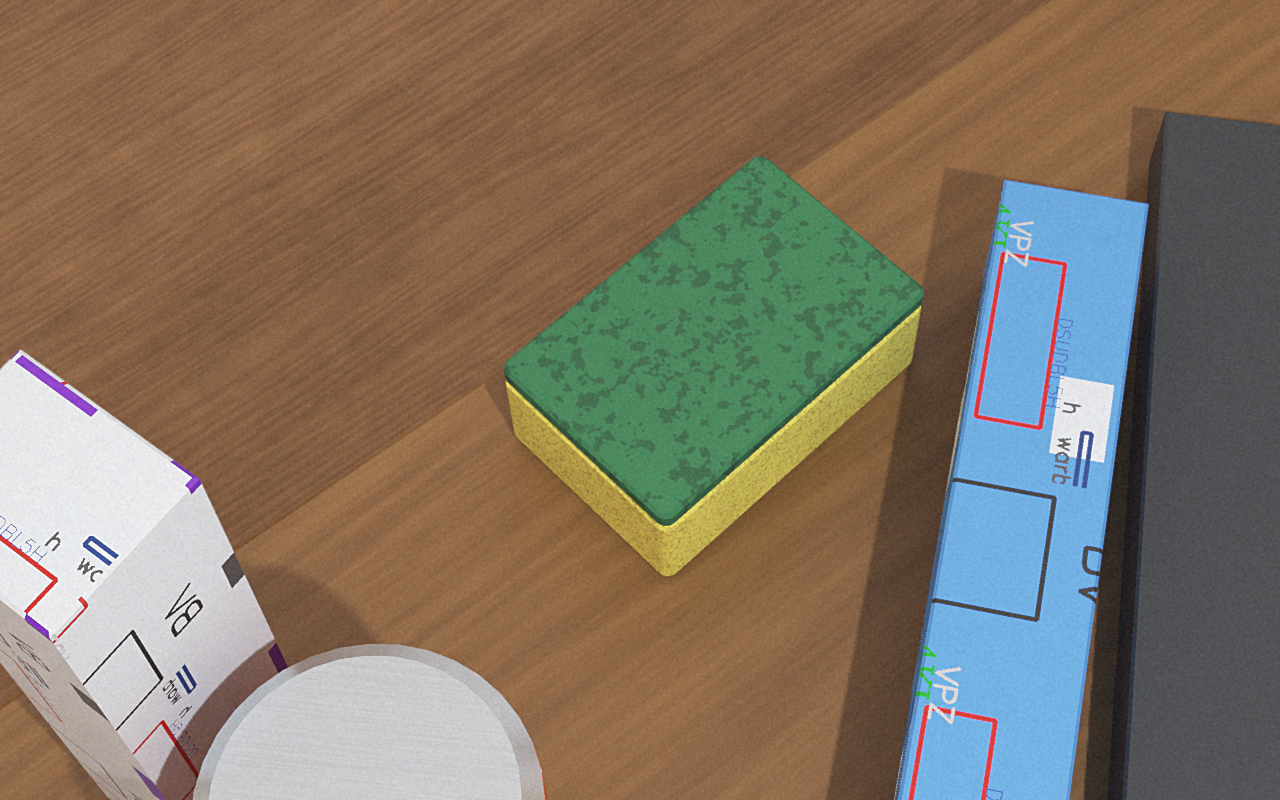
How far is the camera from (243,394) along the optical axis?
1.499 m

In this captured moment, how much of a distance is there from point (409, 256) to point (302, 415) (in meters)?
0.146

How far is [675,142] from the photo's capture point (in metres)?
1.590

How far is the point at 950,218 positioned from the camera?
0.595m

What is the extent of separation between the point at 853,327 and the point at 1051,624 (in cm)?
9.4

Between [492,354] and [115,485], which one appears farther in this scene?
[492,354]

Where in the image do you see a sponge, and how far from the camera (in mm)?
(713, 362), 533 mm

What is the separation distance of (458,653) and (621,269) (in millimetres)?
106

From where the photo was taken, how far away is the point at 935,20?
1.637 meters

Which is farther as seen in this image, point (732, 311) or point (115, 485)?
point (732, 311)

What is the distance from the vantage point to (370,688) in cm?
40.5

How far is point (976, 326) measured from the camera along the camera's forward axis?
1.820ft

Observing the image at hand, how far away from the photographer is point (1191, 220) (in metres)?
0.563

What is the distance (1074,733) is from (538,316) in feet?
3.507

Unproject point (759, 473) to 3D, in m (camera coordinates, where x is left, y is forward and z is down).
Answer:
(-0.030, 0.540, 0.019)

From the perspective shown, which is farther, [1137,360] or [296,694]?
[1137,360]

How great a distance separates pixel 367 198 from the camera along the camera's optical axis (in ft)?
5.163

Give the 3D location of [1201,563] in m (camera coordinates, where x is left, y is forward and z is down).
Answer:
(-0.136, 0.517, 0.039)
